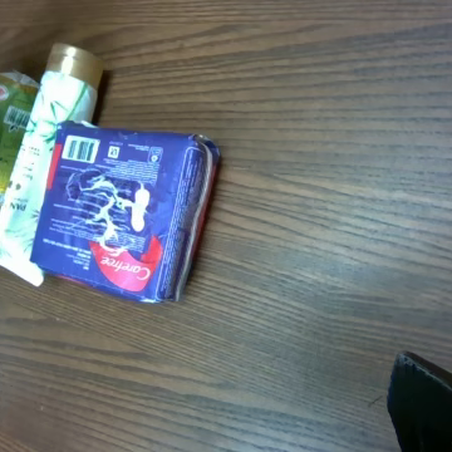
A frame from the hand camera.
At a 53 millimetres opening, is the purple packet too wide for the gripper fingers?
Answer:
yep
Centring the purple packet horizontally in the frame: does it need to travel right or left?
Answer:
right
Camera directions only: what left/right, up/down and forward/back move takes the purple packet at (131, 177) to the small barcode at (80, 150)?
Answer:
41 millimetres left / 23 millimetres up / 19 millimetres forward
